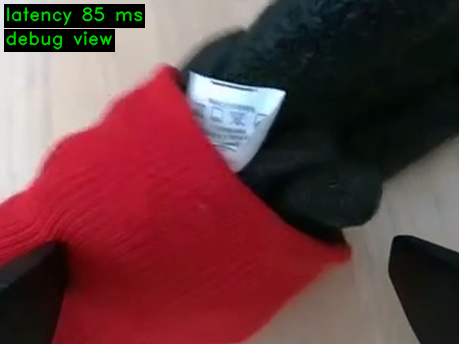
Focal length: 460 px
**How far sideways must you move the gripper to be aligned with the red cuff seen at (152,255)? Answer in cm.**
1.6 to the left

